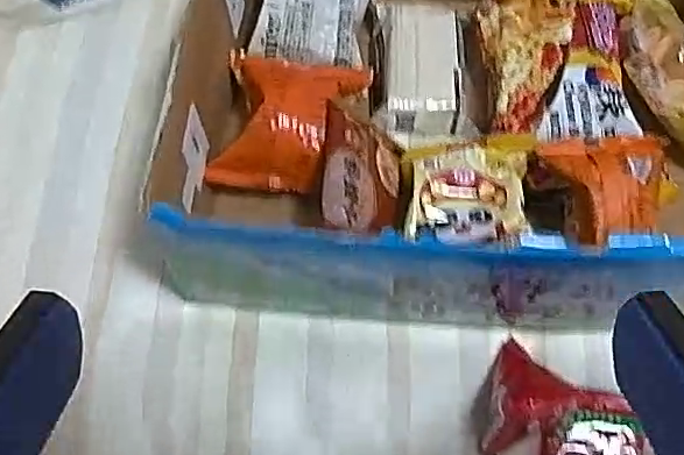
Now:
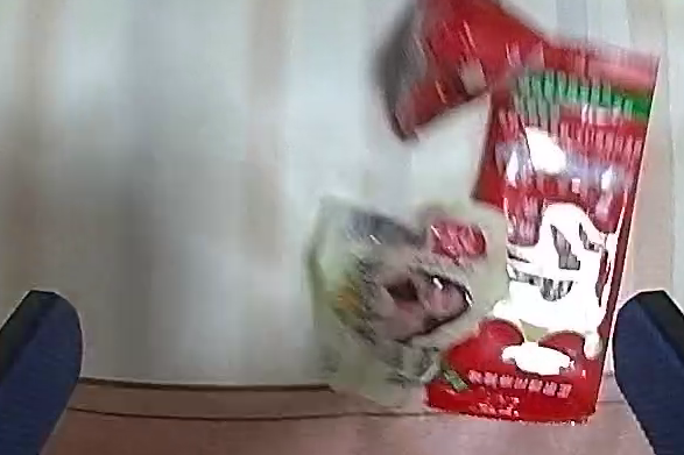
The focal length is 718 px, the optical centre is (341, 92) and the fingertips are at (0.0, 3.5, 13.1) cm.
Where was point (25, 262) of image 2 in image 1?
out of view
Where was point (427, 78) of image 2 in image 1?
[503, 423]
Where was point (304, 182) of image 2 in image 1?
out of view
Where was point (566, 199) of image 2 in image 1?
out of view
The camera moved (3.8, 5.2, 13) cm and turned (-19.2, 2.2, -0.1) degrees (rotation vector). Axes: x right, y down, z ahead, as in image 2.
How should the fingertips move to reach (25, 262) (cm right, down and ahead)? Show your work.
In image 1: out of view, so can't triangulate
Estimated depth: about 20.9 cm
Right of the camera: about -10.1 cm
Down from the camera: about 5.4 cm
Offset = (right, down, depth) - fingertips = (-10.1, 5.4, 20.9) - (0.0, 3.5, 13.1) = (-10.1, 1.9, 7.8) cm
Would closing now pinch that exact spot? no
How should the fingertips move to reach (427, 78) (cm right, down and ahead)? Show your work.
In image 1: (503, 423)
Lens distortion: too large to triangulate
Estimated depth: about 22.4 cm
Right of the camera = (x - centre x) * depth / focal length = (427 - 341) * 22.4 / 718 = 2.7 cm
Down from the camera = (y - centre y) * depth / focal length = (78 - 92) * 22.4 / 718 = -0.4 cm
Offset = (right, down, depth) - fingertips = (2.7, -0.4, 22.4) - (0.0, 3.5, 13.1) = (2.7, -3.9, 9.3) cm
Would closing now pinch that exact spot? no
